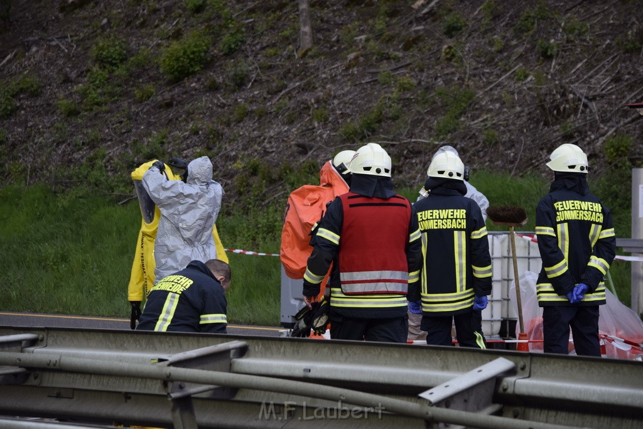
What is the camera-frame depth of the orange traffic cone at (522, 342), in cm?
1558.6
